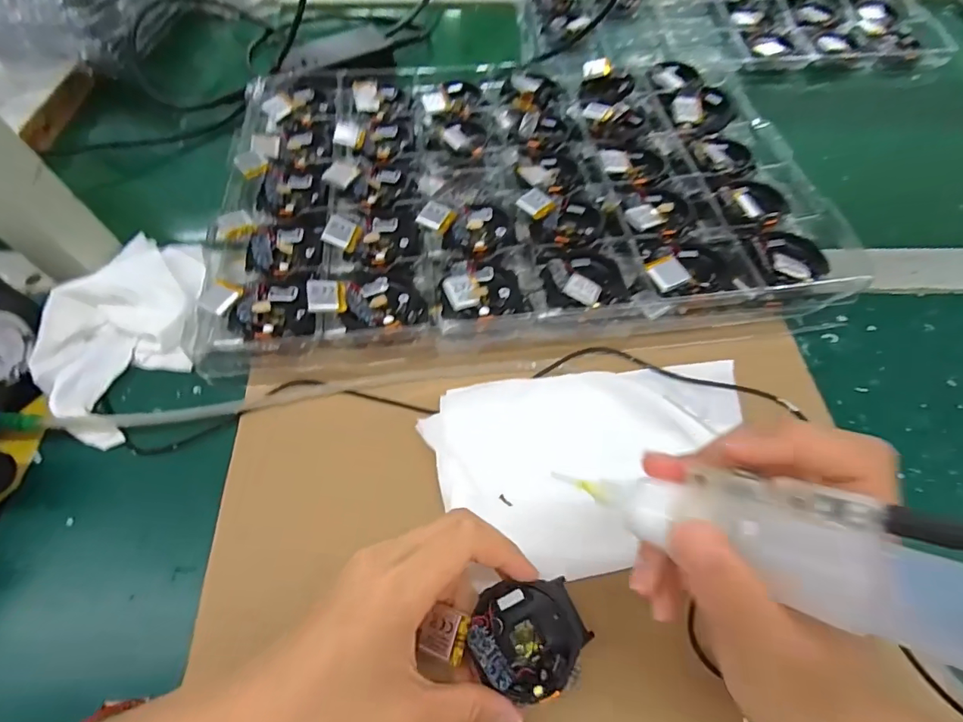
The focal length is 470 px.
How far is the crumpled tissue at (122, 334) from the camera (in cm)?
31.6
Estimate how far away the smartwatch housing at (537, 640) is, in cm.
21.1
